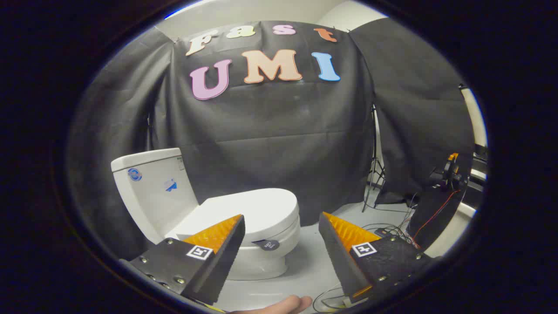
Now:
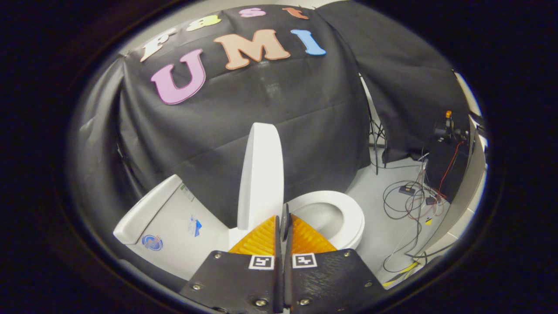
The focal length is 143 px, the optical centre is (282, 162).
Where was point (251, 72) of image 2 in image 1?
[264, 88]
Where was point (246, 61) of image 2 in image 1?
[261, 78]
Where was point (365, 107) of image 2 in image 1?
[369, 141]
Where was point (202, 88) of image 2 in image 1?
[223, 93]
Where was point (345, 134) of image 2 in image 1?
[333, 161]
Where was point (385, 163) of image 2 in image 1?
[377, 203]
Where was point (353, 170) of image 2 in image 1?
[336, 200]
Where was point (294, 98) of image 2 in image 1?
[294, 118]
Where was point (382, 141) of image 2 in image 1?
[382, 182]
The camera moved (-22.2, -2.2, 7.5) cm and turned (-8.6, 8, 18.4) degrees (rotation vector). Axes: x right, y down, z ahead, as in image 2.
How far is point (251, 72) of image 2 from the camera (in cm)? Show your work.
Same point in image 1: (264, 88)
Lens distortion: too large to triangulate
Depth by eye ≈ 57.8 cm
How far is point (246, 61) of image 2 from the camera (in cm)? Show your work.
Same point in image 1: (261, 78)
Lens distortion: too large to triangulate
Depth by eye ≈ 53.6 cm
